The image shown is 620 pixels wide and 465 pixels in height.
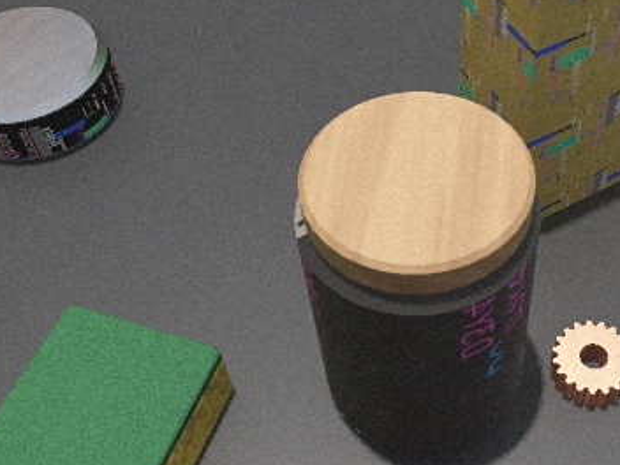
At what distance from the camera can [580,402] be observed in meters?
0.380

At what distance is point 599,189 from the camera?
1.457 feet

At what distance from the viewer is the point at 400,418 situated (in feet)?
1.147

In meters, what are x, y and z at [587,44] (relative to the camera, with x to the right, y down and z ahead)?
(0.110, -0.075, 0.357)

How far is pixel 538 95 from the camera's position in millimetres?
368

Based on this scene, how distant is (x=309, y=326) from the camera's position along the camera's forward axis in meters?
0.420

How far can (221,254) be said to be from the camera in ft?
1.477

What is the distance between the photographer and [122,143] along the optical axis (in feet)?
1.642

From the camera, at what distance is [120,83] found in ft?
1.703

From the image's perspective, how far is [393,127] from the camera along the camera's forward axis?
1.019 feet
